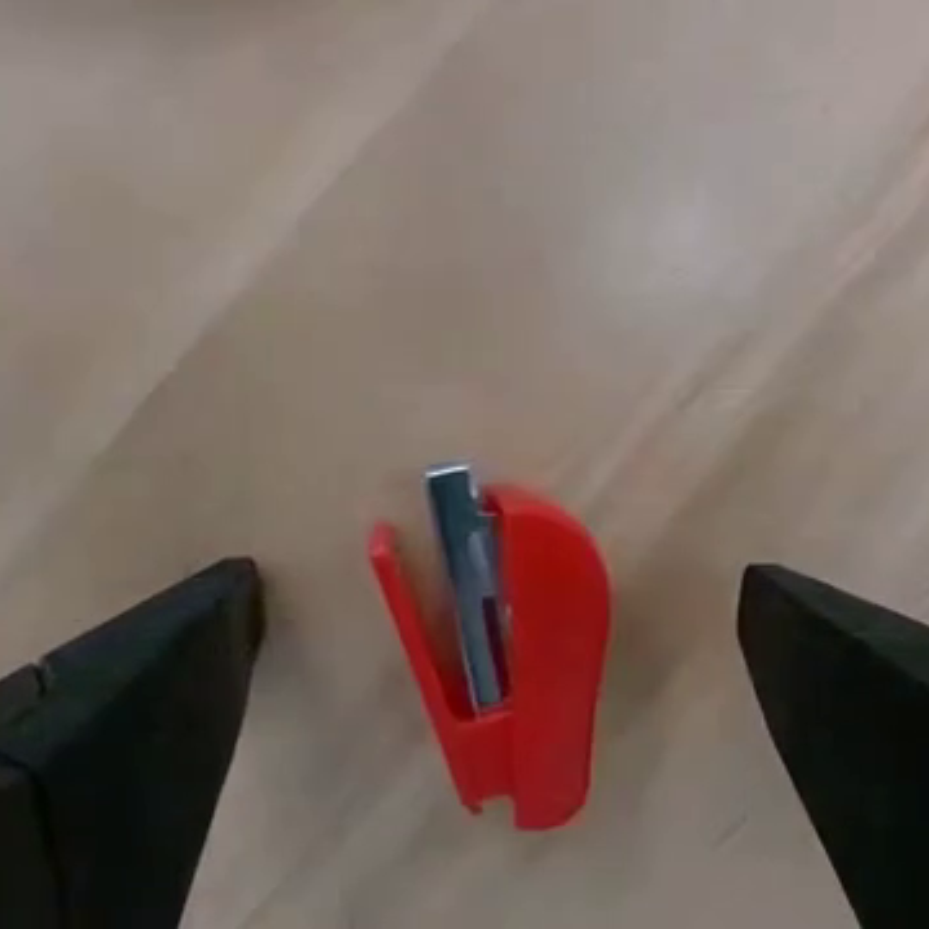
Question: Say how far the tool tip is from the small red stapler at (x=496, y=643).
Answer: Around 1.6 centimeters.

